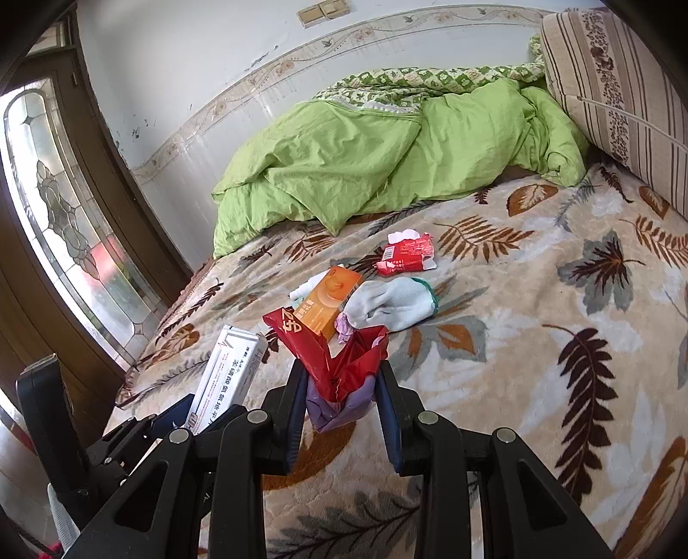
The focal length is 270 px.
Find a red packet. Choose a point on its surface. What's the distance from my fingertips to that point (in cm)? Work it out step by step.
Where the fingertips would meet: pixel (341, 369), depth: about 12.9 cm
Red packet: pixel (419, 261), depth: about 34.3 cm
Forward = object depth - fingertip depth = 34.3 - 12.9 = 21.4 cm
Right of the fingertips: about 10.6 cm
Down from the fingertips: about -8.5 cm
Straight-line distance = sqrt(forward^2 + right^2 + down^2) = sqrt(21.4^2 + 10.6^2 + (-8.5)^2) = 25.3 cm
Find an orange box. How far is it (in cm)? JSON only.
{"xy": [318, 311], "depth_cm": 31.8}
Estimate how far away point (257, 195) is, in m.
0.612
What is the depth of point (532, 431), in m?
0.138
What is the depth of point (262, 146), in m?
0.583
